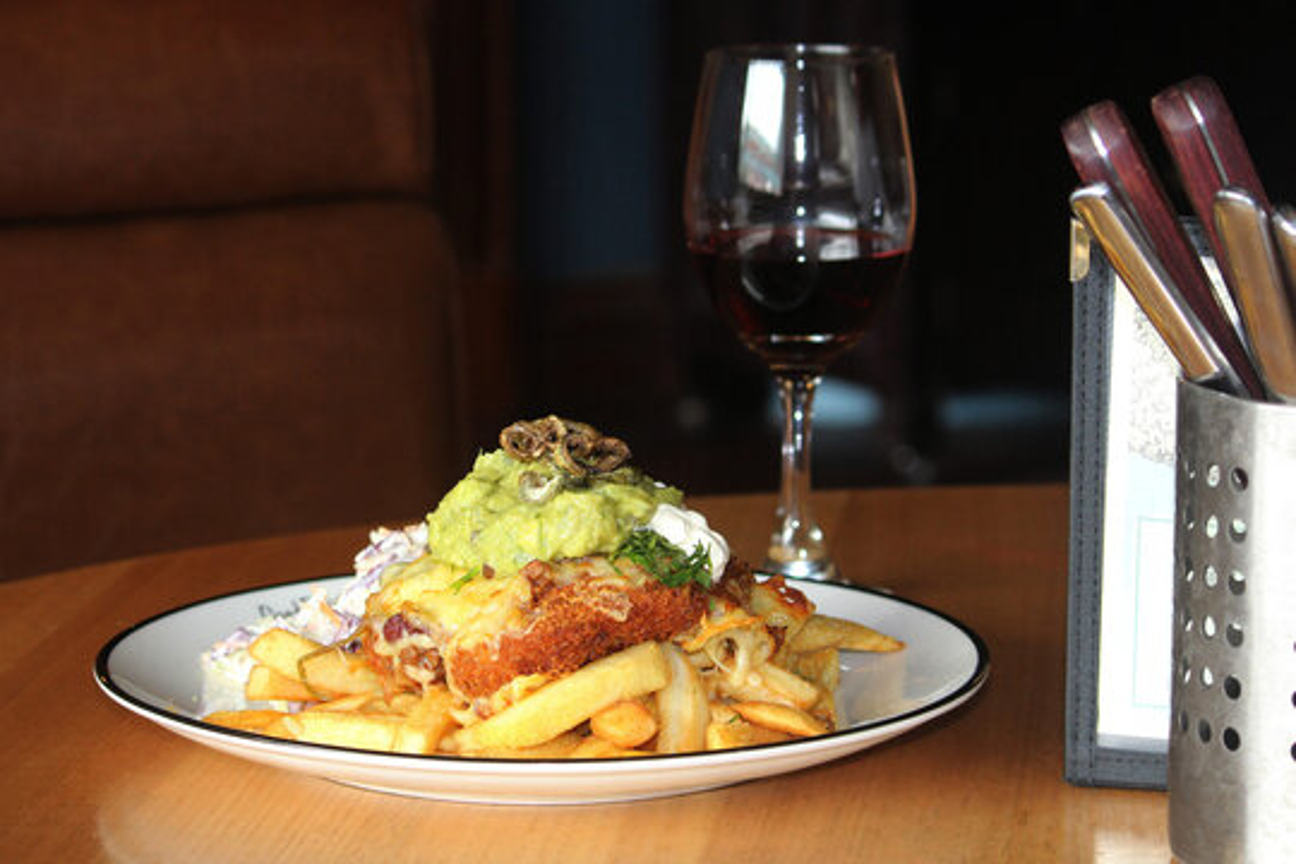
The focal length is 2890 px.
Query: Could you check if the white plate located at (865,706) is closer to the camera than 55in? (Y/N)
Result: Y
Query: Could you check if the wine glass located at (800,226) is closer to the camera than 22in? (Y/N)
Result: N
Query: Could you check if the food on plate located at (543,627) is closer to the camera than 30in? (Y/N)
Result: N
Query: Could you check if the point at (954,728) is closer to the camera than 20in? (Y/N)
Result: N
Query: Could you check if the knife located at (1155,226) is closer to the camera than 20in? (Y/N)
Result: N
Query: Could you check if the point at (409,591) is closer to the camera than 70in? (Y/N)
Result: Y
